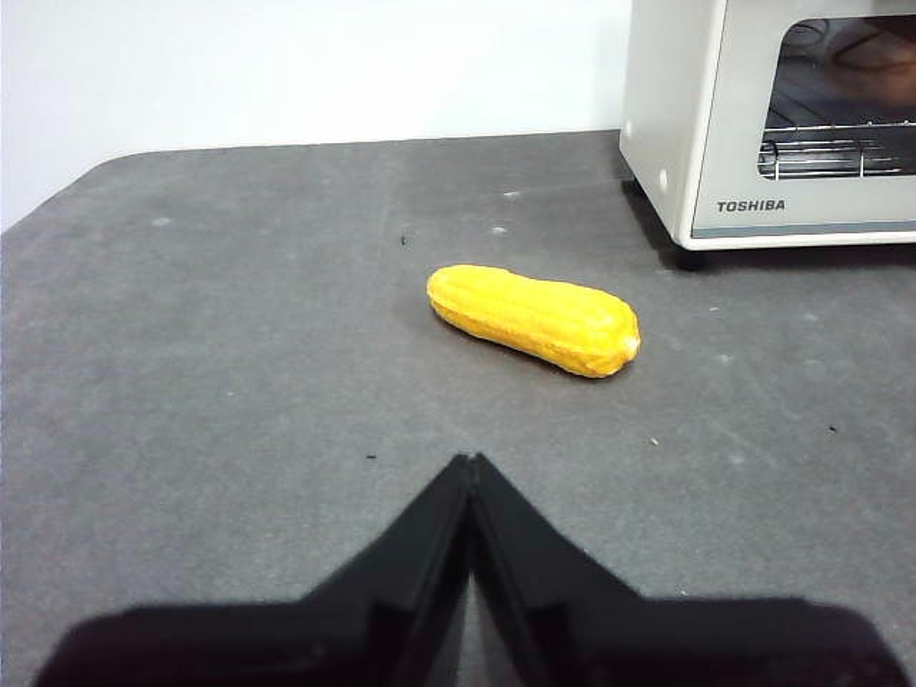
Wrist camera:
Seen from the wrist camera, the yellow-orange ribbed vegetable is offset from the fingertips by 55 mm right.
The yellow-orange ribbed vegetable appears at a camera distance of 327 mm.
